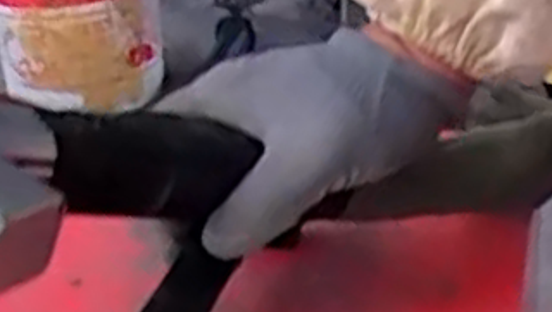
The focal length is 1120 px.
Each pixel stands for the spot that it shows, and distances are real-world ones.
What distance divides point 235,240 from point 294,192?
0.03 metres

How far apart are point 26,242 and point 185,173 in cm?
10.2

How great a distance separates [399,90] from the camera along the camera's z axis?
0.47m

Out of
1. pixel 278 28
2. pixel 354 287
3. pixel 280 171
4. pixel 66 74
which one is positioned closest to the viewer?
pixel 280 171

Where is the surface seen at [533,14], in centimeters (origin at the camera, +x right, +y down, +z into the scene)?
(10.0, -5.5, 45.0)

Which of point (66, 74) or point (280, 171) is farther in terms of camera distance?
point (66, 74)

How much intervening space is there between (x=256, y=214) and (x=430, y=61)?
9.9 centimetres

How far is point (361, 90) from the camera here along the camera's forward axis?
18.27 inches

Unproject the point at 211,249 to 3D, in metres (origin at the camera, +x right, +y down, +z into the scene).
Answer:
(-0.026, 0.038, 0.455)

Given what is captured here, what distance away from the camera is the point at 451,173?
1.859 ft

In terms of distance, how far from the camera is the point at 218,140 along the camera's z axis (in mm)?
459

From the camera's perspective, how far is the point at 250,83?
1.549 feet

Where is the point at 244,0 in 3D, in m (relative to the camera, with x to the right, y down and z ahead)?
(-0.056, -0.273, 1.970)

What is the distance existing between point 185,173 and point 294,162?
0.145ft

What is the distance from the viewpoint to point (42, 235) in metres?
0.36

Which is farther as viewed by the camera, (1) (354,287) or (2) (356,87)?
(1) (354,287)

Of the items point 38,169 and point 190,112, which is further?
point 190,112

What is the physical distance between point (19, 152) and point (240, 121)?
0.10 m

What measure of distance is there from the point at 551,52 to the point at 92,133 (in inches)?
7.31

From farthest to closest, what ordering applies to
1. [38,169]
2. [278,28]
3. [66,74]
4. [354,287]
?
[278,28] → [66,74] → [354,287] → [38,169]

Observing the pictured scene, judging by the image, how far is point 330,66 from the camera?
1.558 ft

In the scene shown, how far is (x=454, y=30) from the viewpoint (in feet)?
1.53

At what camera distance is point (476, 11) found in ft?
1.50
